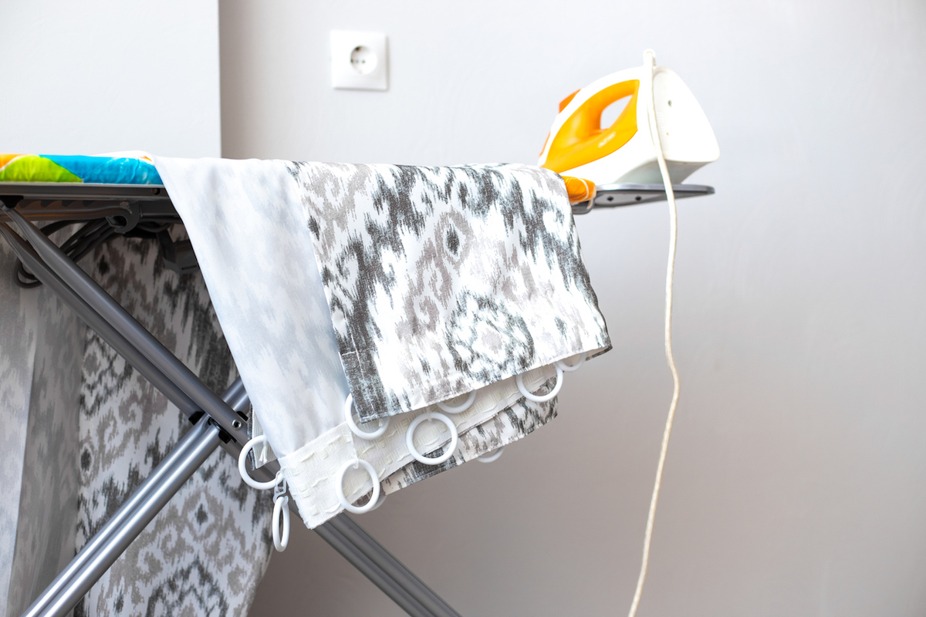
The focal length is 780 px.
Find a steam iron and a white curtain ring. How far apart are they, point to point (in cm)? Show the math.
Steam iron: pixel (630, 130), depth ≈ 96.1 cm
White curtain ring: pixel (342, 487), depth ≈ 69.1 cm
Difference in the image plane ≈ 48.9 cm
Depth difference = 96.1 − 69.1 = 27.0 cm
Total distance = √(difference in the image plane² + depth difference²) = √(48.9² + 27.0²) = 55.9 cm
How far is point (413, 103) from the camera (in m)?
1.42
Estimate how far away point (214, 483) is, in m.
1.06
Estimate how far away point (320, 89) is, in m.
1.37
